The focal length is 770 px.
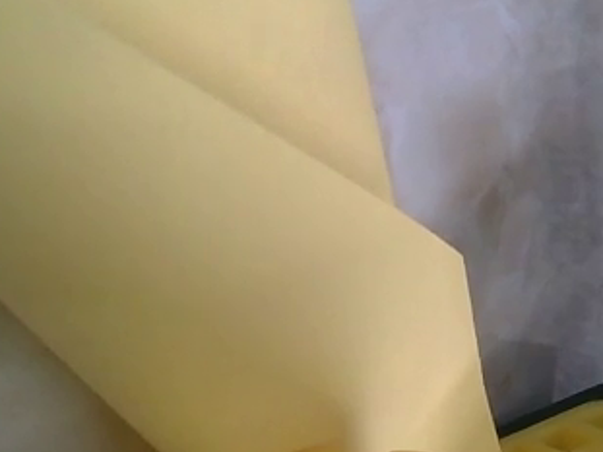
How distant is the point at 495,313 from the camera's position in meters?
0.153

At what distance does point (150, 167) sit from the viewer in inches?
2.86

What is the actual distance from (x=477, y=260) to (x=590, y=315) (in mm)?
64

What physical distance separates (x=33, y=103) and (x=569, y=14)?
14.2cm

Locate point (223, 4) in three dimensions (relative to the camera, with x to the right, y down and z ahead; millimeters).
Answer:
(-9, -25, 85)

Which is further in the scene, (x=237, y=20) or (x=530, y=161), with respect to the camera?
(x=530, y=161)

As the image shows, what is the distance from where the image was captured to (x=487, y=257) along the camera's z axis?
0.149 m

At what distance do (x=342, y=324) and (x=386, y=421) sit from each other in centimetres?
1.7

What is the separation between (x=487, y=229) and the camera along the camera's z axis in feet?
0.486

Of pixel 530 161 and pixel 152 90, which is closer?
pixel 152 90

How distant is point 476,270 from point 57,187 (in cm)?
9.6

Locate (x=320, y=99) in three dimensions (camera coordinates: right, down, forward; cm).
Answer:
(0.3, -1.6, 9.6)

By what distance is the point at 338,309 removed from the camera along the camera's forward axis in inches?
3.64

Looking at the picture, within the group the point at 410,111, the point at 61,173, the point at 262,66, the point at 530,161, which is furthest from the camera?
the point at 530,161

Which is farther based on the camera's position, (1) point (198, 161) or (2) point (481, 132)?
(2) point (481, 132)

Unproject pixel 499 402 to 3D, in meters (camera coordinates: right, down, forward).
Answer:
(0.041, 0.037, 0.156)

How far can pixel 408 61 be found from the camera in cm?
12.5

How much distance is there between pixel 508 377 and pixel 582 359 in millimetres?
42

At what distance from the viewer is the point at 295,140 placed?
0.092m

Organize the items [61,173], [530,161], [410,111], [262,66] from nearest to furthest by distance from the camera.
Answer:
1. [61,173]
2. [262,66]
3. [410,111]
4. [530,161]

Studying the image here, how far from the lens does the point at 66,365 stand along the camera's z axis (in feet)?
0.267

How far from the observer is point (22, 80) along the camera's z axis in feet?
0.212
